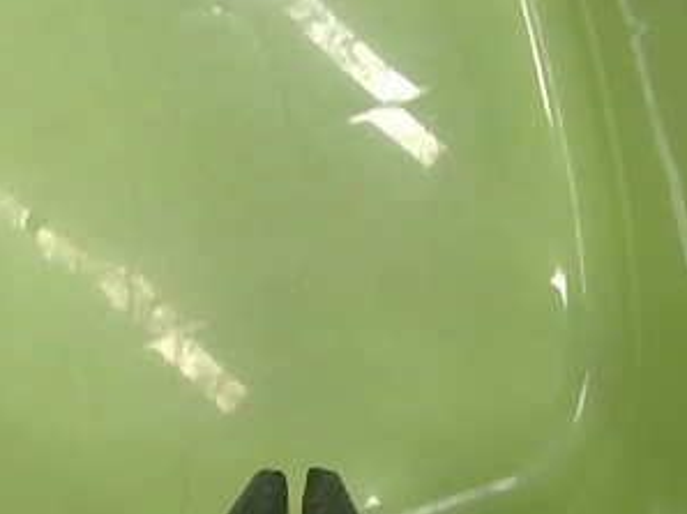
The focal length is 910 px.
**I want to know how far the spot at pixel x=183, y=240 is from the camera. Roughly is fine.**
26 centimeters.

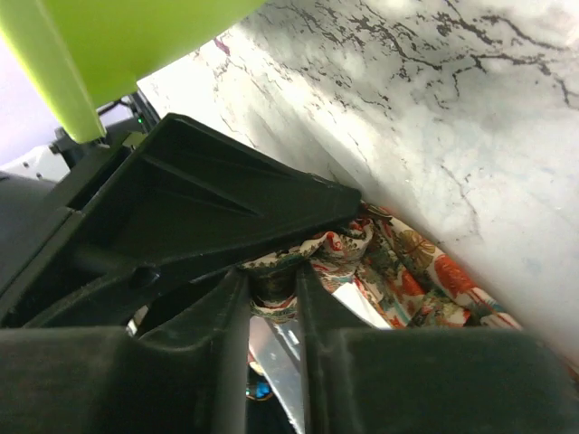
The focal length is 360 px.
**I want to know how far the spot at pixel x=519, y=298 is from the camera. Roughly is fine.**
10 centimeters.

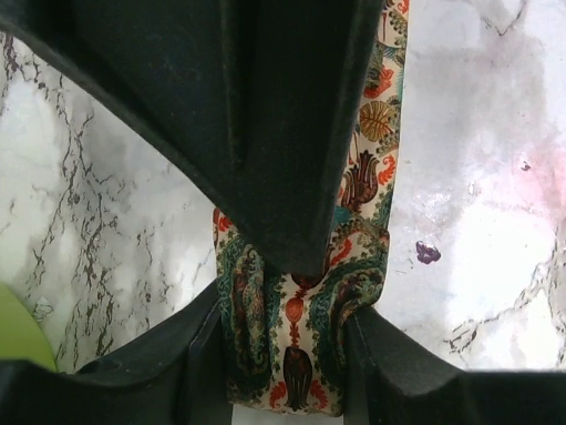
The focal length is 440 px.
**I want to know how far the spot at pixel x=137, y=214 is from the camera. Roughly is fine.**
16 centimeters.

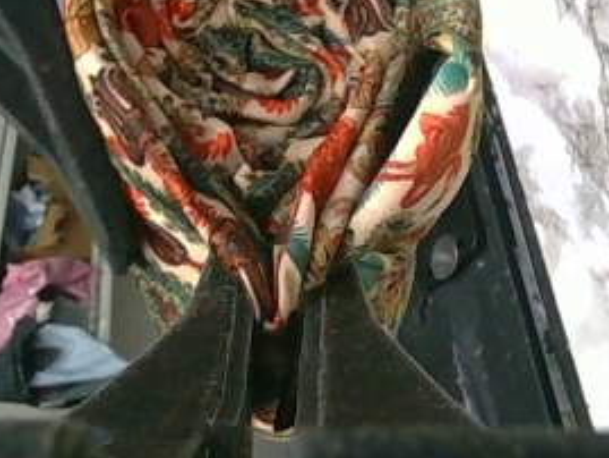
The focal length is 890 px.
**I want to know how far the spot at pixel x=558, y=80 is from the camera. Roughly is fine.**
52 centimeters.

